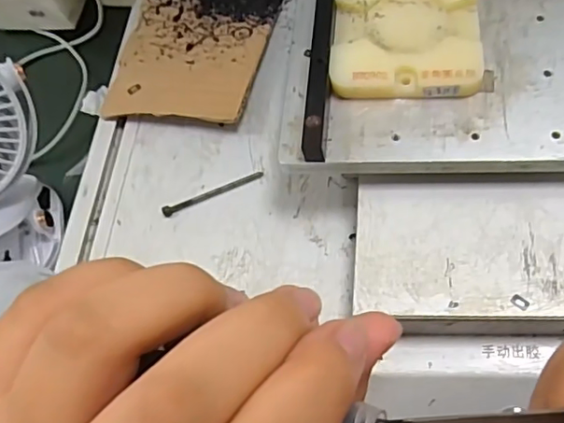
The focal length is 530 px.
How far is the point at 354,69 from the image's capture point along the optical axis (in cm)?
28.0

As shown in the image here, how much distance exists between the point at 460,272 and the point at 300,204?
0.104 metres

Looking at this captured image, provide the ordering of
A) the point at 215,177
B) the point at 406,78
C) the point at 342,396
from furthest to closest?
the point at 215,177
the point at 406,78
the point at 342,396

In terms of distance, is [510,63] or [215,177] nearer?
[510,63]

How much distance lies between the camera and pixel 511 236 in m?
0.245

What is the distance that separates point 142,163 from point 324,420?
0.265 meters

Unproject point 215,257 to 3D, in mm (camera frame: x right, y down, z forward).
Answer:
(-34, 26, 302)

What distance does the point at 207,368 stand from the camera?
10.6 centimetres

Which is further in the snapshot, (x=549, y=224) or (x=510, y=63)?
(x=510, y=63)

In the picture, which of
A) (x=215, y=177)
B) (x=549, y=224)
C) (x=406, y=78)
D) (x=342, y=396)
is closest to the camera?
(x=342, y=396)

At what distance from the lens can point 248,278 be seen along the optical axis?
291 mm

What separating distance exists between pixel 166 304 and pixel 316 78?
0.186m

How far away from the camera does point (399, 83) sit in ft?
0.899

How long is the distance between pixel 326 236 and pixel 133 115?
15.1cm

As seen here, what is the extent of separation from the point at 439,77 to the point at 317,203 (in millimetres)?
95

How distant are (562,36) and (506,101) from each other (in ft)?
0.185

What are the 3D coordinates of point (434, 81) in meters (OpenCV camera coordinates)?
(0.078, -0.066, 0.268)

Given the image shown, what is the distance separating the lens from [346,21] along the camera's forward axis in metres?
0.305

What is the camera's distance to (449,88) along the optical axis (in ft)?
0.875

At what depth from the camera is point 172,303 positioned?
0.406 feet

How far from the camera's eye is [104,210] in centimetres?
33.5

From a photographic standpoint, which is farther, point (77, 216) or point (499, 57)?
point (77, 216)

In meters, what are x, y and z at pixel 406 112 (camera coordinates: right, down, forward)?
(0.065, -0.051, 0.273)
